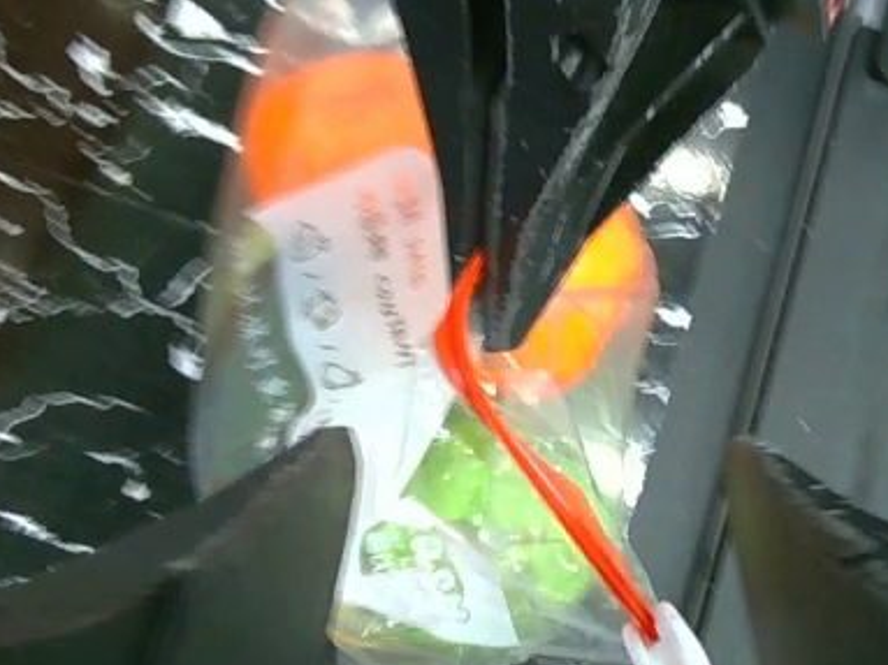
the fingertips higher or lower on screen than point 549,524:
higher
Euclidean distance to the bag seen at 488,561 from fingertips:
3.6 centimeters
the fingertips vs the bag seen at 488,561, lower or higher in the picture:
higher
